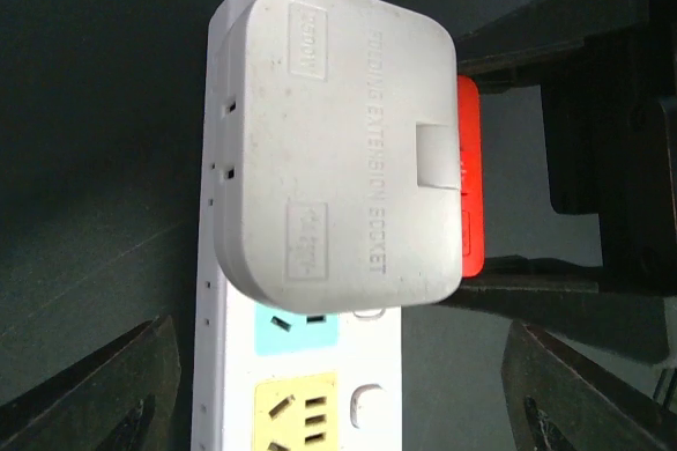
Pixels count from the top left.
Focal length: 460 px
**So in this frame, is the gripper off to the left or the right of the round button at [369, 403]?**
left

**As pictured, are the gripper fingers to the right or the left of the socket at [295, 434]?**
right

